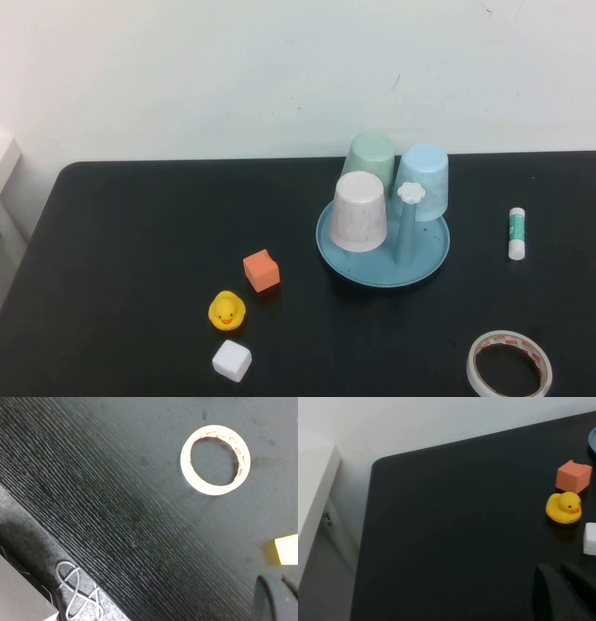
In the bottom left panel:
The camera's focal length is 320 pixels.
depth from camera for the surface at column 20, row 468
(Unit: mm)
approximately 411 mm
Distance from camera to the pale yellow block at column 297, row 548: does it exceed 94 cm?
no
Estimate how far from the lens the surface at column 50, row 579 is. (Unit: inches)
approximately 44.3 in
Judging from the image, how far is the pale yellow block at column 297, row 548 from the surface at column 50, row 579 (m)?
approximately 0.895 m
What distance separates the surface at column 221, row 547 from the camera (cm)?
approximately 45.1 cm
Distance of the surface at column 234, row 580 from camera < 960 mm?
yes
